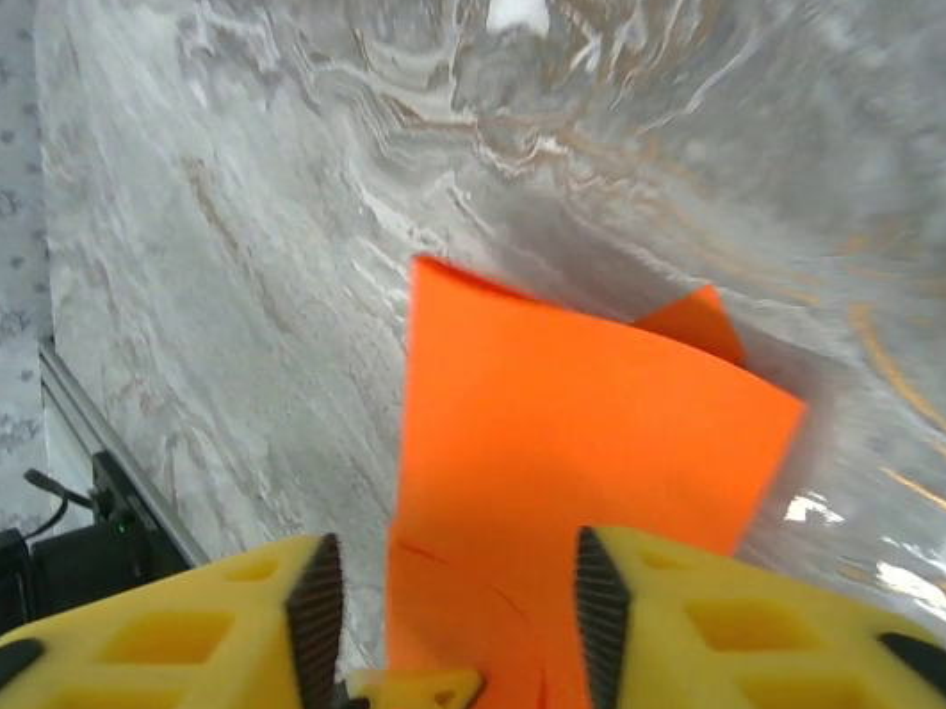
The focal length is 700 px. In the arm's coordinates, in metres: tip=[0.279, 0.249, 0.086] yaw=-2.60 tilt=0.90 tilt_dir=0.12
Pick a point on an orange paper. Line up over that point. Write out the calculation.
Orange paper: at (553, 419)
Spot straight below the gripper: (725, 443)
Error right in the picture ≈ -0.044 m
Error up in the picture ≈ -0.003 m
Picture right, in the arm's axes = (cos(yaw), sin(yaw)) = (cos(-2.60), sin(-2.60)) = (-0.857, -0.516)
Picture up, in the arm's axes = (-sin(yaw), cos(yaw)) = (0.516, -0.857)
Move = error right × picture right + error up × picture up = -0.044 × (-0.857, -0.516) + (-0.003) × (0.516, -0.857) = (0.036, 0.025) m
Target = tip + move = (0.279, 0.249) + (0.036, 0.025) = (0.315, 0.274) m
Distance to move = √(0.036² + 0.025²) = 0.044 m
Lined up before the move (within 0.02 m)? 0.044 ≥ 0.02, so no
